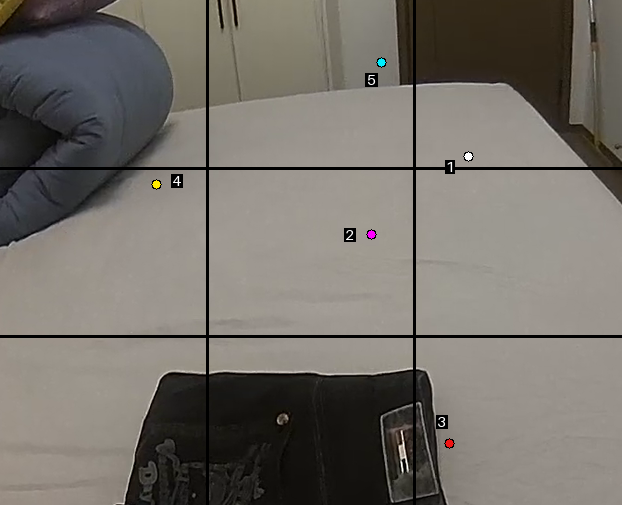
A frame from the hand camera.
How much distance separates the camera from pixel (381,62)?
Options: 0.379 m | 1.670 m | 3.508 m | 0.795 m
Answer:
3.508 m
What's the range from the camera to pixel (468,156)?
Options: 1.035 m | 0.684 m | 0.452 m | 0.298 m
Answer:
1.035 m
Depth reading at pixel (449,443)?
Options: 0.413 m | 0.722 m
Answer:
0.413 m
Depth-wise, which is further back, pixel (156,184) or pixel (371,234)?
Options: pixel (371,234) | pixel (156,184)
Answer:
pixel (156,184)
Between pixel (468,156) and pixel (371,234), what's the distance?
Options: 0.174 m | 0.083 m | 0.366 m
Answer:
0.366 m
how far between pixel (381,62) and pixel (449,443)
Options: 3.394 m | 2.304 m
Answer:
3.394 m
